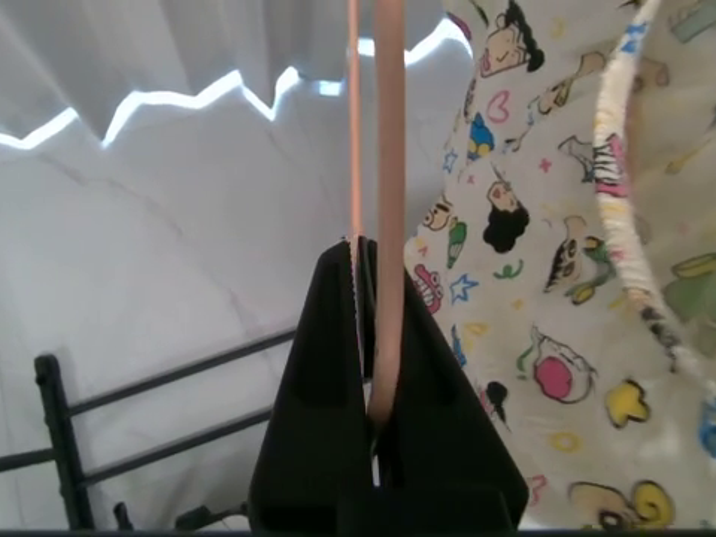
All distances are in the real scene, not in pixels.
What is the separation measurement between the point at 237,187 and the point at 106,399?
0.555 m

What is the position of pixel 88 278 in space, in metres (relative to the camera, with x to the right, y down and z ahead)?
(-0.609, 0.021, 1.035)

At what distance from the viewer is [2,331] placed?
979 mm

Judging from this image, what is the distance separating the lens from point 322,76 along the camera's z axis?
1195 millimetres

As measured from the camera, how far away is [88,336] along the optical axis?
100.3 cm

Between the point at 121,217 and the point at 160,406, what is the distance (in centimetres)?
44.4

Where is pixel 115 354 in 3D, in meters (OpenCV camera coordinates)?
(-0.527, 0.186, 1.001)

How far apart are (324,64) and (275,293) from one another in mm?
562

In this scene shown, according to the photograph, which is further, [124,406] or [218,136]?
[218,136]

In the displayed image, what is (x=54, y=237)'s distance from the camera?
1.045 meters

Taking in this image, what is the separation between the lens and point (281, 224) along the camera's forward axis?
1.121 meters

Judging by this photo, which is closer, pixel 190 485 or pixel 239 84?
pixel 190 485

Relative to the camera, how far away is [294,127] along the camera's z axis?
1181 millimetres

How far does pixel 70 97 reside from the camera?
973 millimetres

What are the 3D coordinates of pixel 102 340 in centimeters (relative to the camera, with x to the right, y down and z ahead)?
(-56.0, 15.8, 100.4)

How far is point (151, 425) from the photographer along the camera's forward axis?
0.977m

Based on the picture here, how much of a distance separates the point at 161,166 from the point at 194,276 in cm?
28.7

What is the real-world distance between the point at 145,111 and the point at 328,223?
53.2 centimetres

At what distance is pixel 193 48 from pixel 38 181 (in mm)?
485

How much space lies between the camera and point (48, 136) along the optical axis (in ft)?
3.566

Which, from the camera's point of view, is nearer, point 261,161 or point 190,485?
point 190,485
